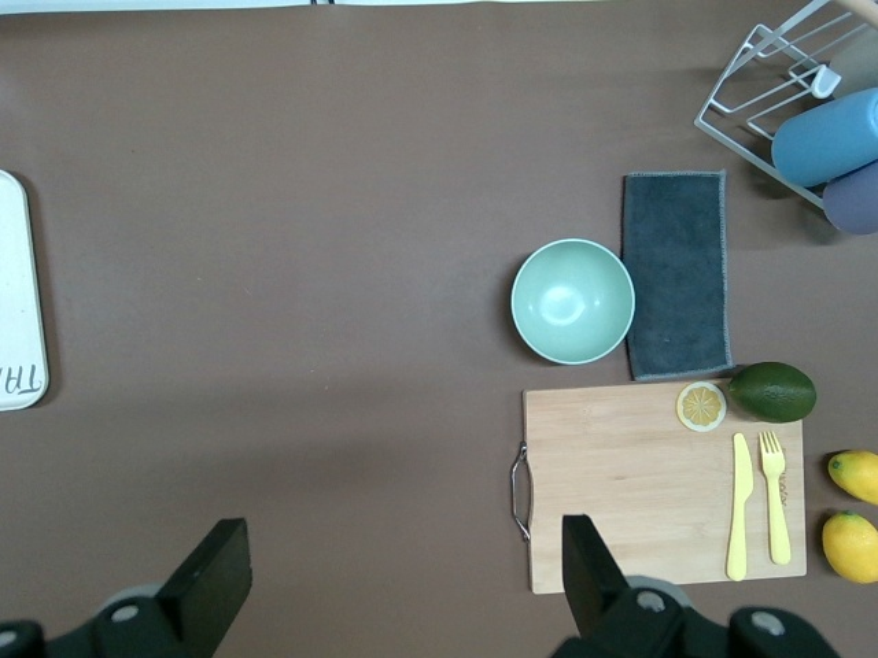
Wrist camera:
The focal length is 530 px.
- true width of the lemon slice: 58 millimeters.
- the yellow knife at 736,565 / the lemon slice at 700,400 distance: 199 millimeters.
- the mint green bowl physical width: 131 millimeters.
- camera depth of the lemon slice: 610 millimeters.
